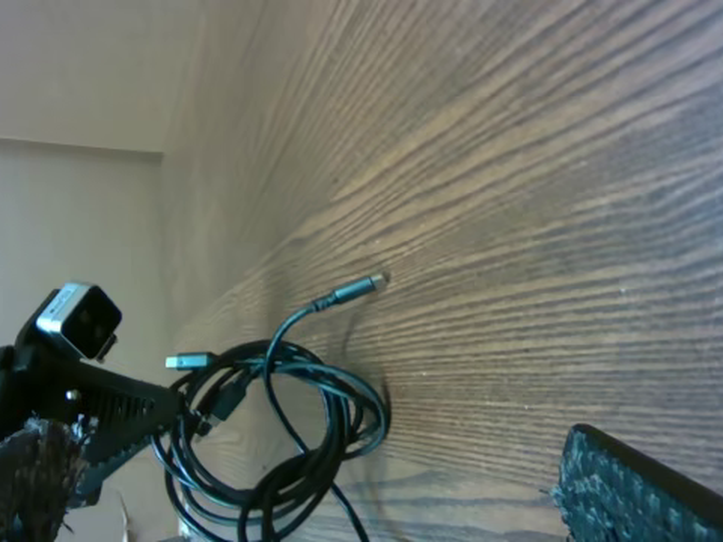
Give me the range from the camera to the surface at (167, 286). 99.6 cm
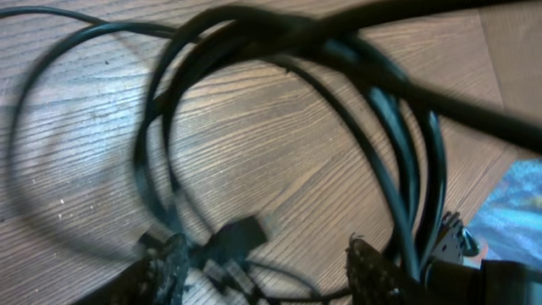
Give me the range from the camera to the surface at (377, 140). 42.0 cm
